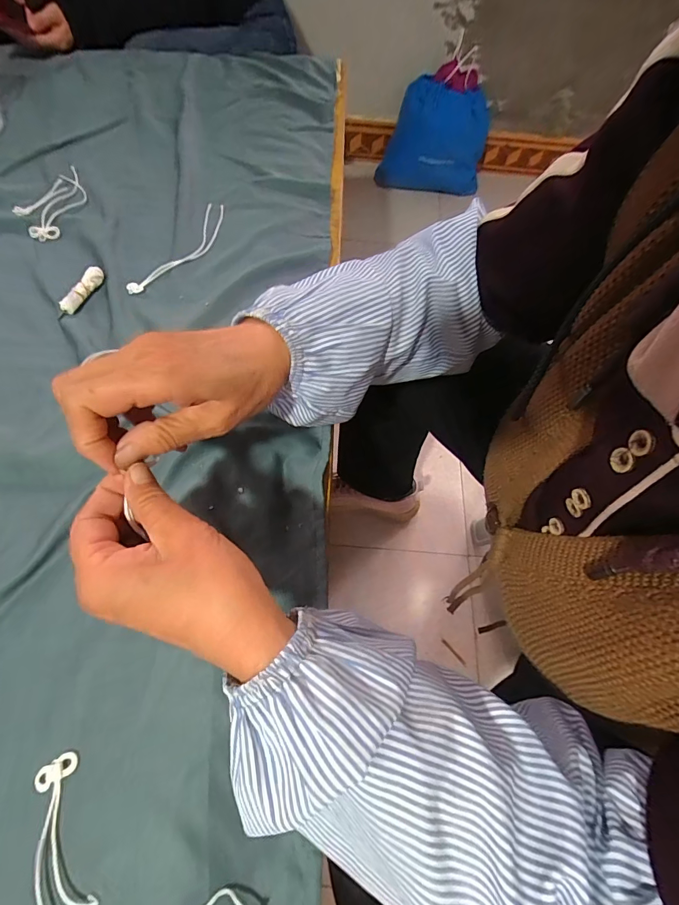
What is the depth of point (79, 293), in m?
0.448
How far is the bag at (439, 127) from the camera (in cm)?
139.2
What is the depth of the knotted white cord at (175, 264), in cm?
50.1
